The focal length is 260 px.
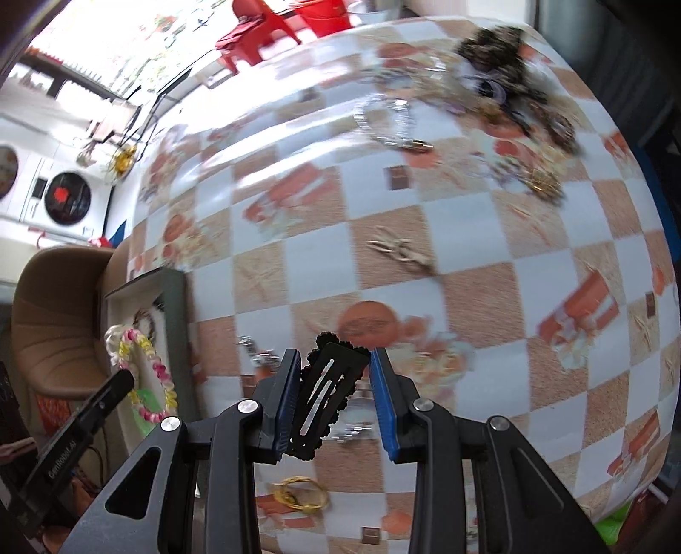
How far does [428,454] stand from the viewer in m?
0.057

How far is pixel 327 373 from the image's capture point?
0.125 metres

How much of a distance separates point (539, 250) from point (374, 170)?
0.165 m

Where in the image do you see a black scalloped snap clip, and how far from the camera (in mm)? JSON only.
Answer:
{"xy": [327, 396], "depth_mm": 126}

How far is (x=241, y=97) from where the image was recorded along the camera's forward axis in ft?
0.990

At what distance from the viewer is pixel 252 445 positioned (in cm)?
6.5

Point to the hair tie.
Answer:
(145, 366)

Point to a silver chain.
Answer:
[391, 123]

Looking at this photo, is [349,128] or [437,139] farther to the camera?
[349,128]

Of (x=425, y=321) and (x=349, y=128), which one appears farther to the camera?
(x=349, y=128)

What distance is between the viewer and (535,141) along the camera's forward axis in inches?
6.74

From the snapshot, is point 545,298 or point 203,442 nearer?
point 203,442

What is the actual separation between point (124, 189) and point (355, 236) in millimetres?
2323

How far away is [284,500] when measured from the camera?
0.207m

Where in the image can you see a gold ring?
(300, 494)

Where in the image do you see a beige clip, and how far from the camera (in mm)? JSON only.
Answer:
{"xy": [400, 251], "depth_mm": 208}

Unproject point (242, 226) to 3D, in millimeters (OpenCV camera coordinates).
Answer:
(-100, -71, 268)

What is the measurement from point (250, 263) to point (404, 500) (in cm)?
27.7

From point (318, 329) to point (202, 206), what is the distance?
0.225 metres

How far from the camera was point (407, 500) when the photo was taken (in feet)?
0.575

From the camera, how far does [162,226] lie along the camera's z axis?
32.8 centimetres

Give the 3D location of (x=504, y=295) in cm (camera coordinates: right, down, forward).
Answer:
(13.6, 0.3, 17.6)
